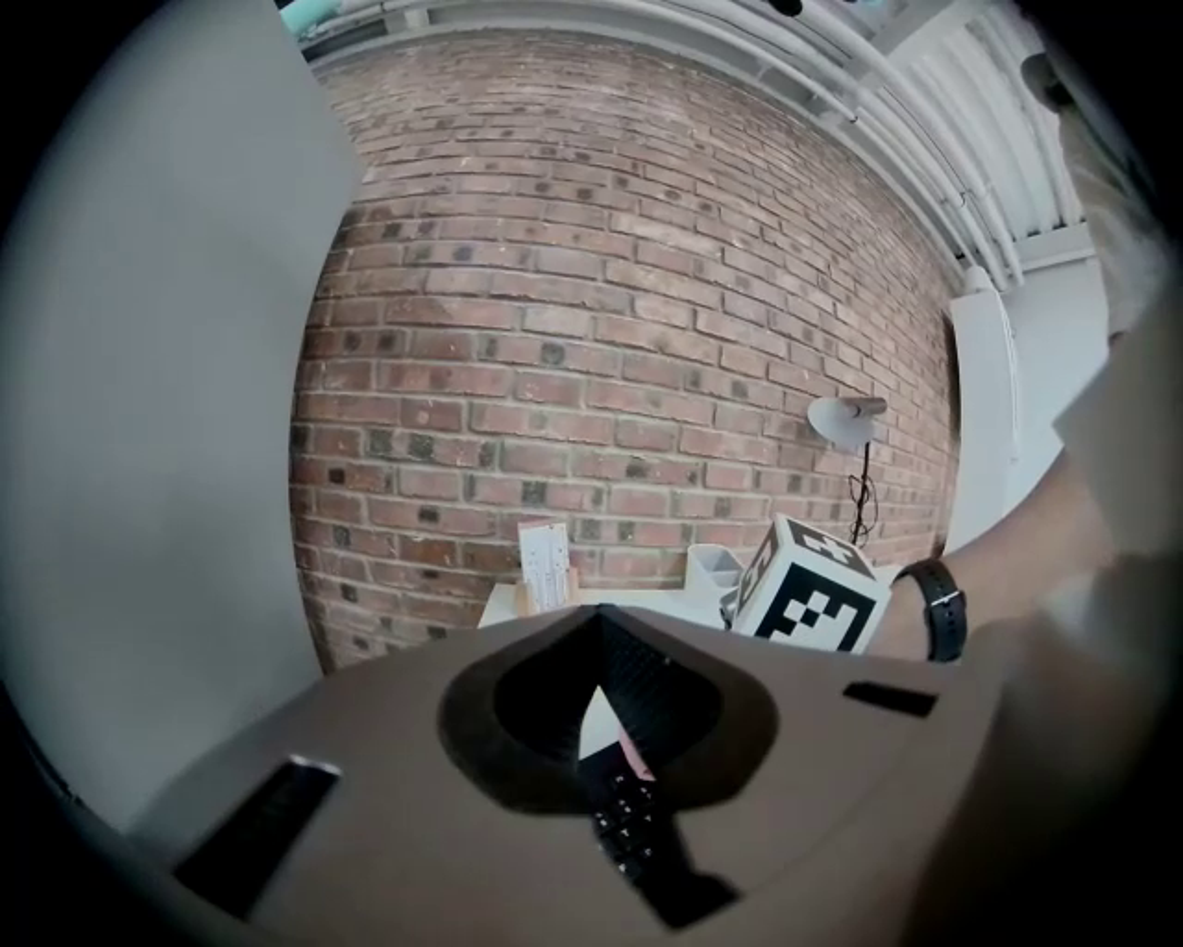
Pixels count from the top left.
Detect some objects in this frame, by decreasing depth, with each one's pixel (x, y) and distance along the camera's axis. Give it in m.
1. white plastic container: [712, 572]; 0.457 m
2. white paper card: [544, 546]; 0.401 m

